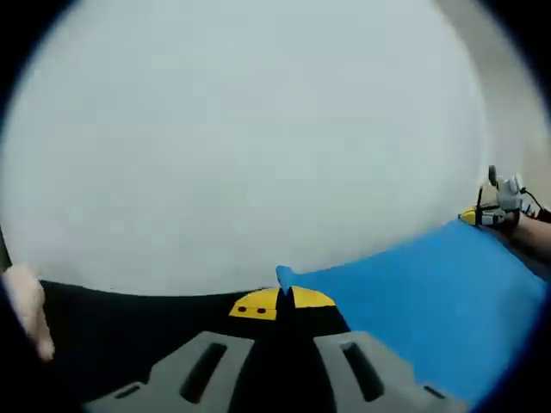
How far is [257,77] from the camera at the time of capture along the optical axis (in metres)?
0.12

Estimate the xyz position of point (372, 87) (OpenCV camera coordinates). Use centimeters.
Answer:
(11.0, -14.1, 15.8)

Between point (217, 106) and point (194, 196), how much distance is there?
74 mm

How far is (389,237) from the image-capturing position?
235 millimetres

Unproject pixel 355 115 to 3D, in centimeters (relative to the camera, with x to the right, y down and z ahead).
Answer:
(8.1, -9.6, 16.1)

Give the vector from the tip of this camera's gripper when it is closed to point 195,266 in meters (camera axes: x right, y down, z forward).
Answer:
(-0.073, 0.003, 0.024)

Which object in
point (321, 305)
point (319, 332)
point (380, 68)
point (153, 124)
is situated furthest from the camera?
point (380, 68)

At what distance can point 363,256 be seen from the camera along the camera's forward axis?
225 millimetres

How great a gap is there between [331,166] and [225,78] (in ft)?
0.41

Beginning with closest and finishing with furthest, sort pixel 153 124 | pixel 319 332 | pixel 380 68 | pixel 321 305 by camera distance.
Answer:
pixel 319 332
pixel 321 305
pixel 153 124
pixel 380 68

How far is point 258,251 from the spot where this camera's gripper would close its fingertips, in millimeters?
46

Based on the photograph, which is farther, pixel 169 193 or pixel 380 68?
pixel 380 68

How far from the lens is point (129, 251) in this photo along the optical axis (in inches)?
4.78

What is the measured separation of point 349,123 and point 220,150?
0.13 metres

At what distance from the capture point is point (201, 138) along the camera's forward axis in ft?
0.41

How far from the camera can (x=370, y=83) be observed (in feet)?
0.51

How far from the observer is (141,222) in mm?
121

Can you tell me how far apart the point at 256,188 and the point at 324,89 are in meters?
0.11

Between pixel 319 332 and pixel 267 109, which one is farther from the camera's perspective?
pixel 267 109

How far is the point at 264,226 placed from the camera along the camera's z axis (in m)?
0.16

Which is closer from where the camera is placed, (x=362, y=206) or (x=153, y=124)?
(x=153, y=124)

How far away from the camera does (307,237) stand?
181 millimetres

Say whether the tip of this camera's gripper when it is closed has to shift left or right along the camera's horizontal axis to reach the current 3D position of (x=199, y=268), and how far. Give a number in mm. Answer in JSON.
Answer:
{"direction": "left", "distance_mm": 71}

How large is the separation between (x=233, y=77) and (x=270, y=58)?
3.9cm

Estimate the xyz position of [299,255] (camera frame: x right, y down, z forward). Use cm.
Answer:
(2.1, 4.9, 18.3)

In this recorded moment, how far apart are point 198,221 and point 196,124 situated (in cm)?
7.8

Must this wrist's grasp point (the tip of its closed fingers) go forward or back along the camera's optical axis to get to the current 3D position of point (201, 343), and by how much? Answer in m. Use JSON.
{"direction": "back", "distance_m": 0.073}
